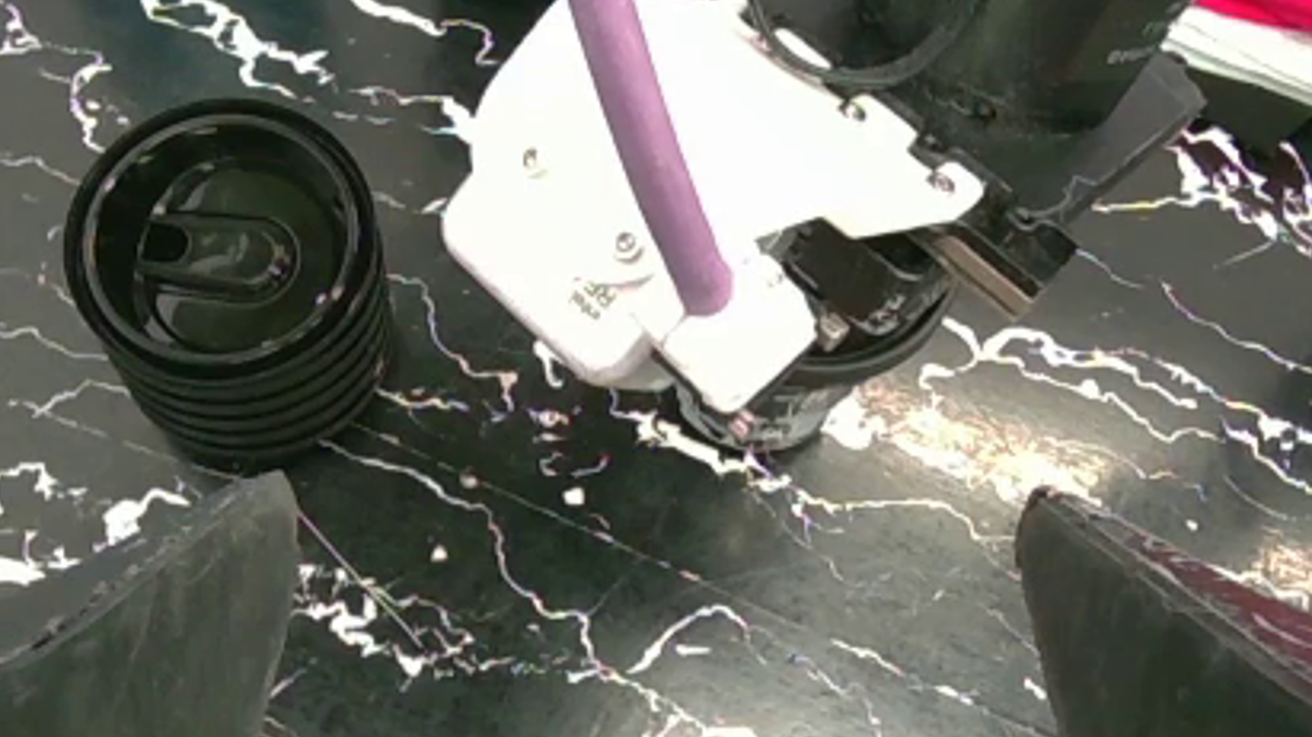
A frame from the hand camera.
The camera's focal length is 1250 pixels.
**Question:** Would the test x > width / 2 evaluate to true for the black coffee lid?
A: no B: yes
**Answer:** A

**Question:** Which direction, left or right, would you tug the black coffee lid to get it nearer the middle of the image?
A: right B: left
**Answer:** A

